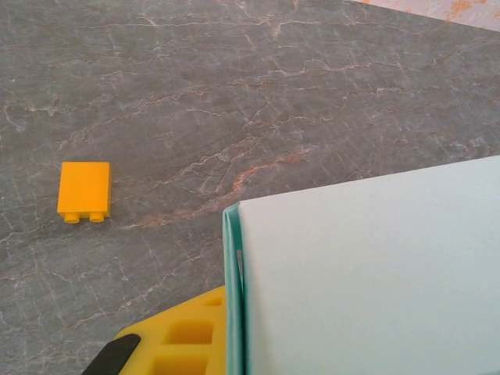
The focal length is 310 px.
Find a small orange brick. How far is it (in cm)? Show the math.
Pixel: (84, 191)
Edge pixels: (84, 162), (84, 218)
Size in the image = 218 − 162 = 56 px
Actual size ≈ 4.1 cm
Depth = focal length × actual size ÷ size in the image = 310 × 4.1 ÷ 56 = 22.7 cm
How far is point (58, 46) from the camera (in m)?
0.271
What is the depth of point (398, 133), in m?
0.342
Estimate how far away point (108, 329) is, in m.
0.201
